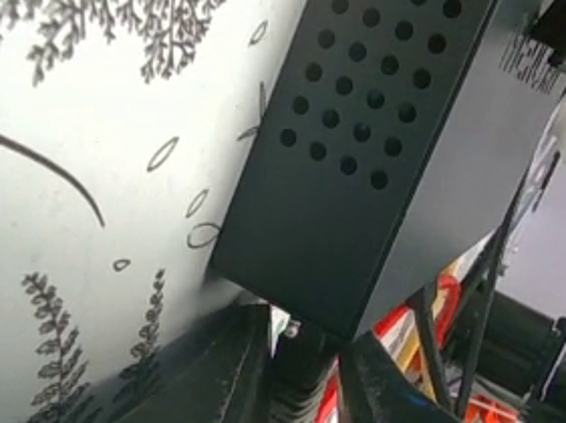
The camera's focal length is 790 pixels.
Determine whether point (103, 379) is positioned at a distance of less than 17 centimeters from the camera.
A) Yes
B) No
A)
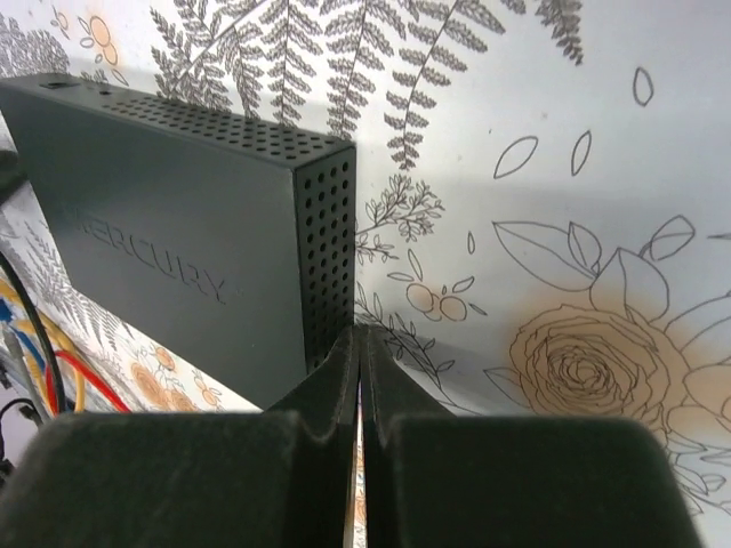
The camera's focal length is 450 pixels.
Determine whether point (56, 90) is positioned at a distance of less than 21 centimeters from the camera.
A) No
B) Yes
B)
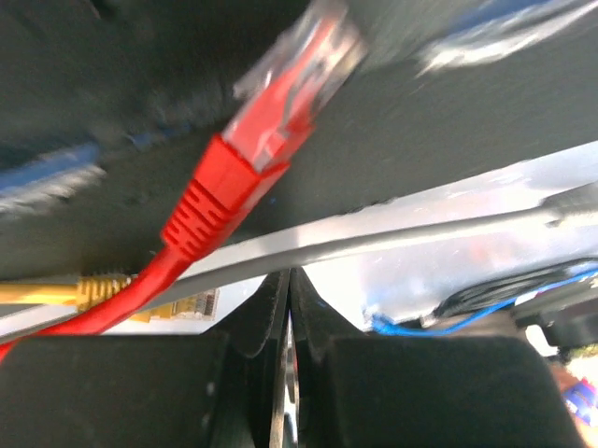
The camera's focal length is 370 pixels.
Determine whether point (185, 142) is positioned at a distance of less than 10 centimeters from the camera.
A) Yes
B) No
A)
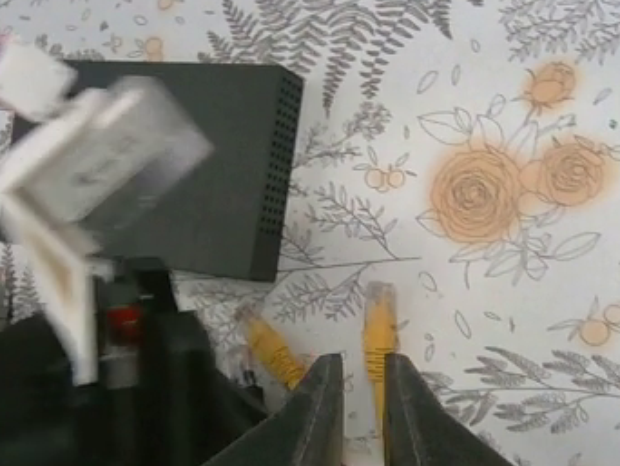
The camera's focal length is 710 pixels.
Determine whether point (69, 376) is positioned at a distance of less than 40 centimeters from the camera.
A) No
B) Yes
B)
